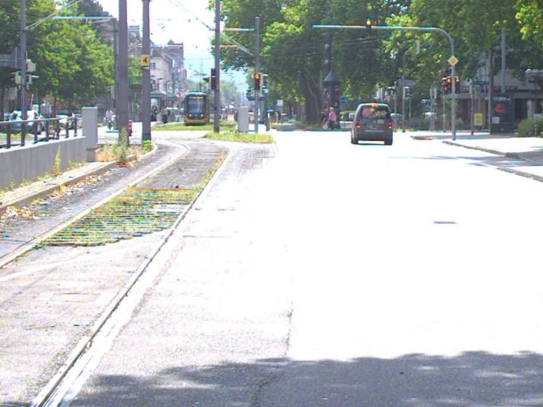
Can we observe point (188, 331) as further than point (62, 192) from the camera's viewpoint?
No

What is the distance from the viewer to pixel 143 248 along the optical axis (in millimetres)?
21241

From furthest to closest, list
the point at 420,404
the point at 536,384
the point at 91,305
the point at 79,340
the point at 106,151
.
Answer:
the point at 106,151 → the point at 91,305 → the point at 79,340 → the point at 536,384 → the point at 420,404

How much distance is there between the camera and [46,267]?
18.6 m

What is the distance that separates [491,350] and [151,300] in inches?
153

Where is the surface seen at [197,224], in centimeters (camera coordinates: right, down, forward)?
(-96, 27, 2584)

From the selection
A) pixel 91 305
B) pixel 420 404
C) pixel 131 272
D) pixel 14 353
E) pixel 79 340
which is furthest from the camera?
pixel 131 272

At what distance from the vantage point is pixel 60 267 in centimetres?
1868

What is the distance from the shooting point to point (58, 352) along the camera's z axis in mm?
12304

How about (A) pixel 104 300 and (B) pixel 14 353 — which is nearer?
(B) pixel 14 353

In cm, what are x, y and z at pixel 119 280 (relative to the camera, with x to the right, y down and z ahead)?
(-132, 67, 1746)

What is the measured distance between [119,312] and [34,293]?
1.66 metres

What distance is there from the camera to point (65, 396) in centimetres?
1073

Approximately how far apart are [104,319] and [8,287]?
8.89 ft

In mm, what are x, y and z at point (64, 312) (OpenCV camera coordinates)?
(-1505, 792, 14604)

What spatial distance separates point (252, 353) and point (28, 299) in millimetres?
3757

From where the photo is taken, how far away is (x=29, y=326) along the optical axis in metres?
13.9

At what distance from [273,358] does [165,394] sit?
175cm

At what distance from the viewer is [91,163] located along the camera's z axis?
43048mm

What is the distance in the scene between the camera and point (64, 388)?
10787 mm

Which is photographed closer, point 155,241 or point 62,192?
point 155,241

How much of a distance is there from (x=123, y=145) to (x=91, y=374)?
39.3 metres

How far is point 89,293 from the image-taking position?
16.3 metres
